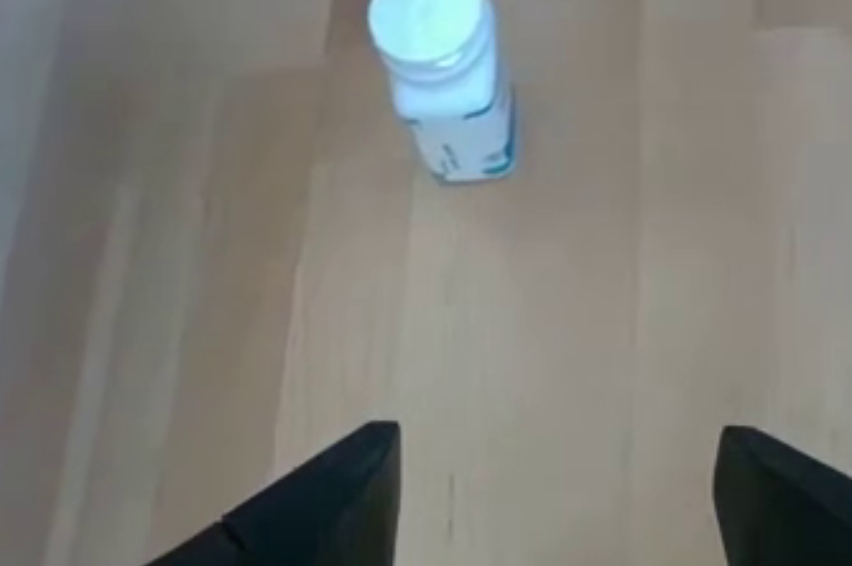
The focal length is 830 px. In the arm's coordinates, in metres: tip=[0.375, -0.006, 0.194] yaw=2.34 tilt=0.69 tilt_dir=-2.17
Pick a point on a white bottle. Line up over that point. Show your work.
White bottle: pixel (437, 59)
Spot straight below the gripper: (613, 553)
Error right in the picture: about -0.045 m
Error up in the picture: about 0.149 m
Picture right, in the arm's axes = (cos(yaw), sin(yaw)) = (cos(2.34), sin(2.34)) = (-0.696, 0.718)
Picture up, in the arm's axes = (-sin(yaw), cos(yaw)) = (-0.718, -0.696)
Move = error right * picture right + error up * picture up = -0.045 * (-0.696, 0.718) + 0.149 * (-0.718, -0.696) = (-0.076, -0.136) m
Goal = tip + move = (0.375, -0.006) + (-0.076, -0.136) = (0.299, -0.142) m
Distance to move = sqrt((-0.076)^2 + (-0.136)^2) = 0.156 m
Already lined up (within 0.02 m)? 0.156 >= 0.02, so no
